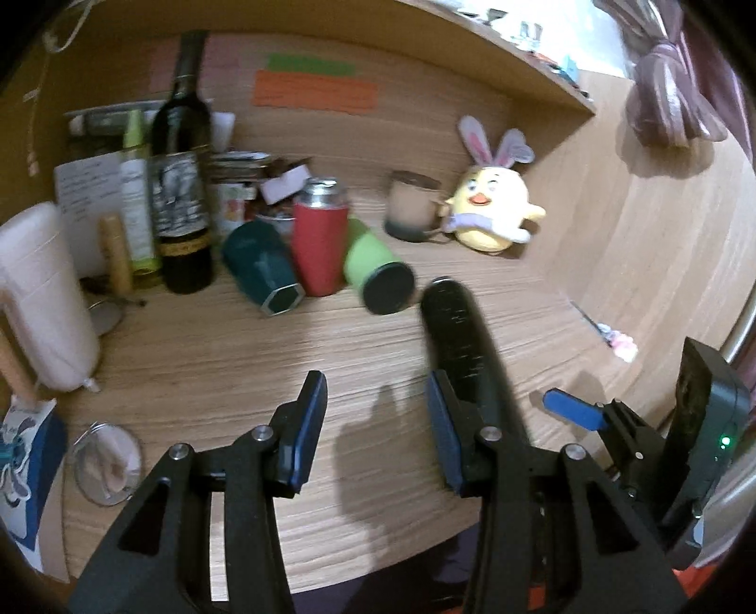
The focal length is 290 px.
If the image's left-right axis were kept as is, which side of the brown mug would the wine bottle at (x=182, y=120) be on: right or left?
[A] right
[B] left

B

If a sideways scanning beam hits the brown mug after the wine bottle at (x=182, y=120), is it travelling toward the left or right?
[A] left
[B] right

B

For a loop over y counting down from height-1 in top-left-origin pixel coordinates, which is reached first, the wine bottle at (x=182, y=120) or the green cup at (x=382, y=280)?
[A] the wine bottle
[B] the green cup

B

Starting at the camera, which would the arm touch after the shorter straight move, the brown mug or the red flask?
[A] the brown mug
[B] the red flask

B

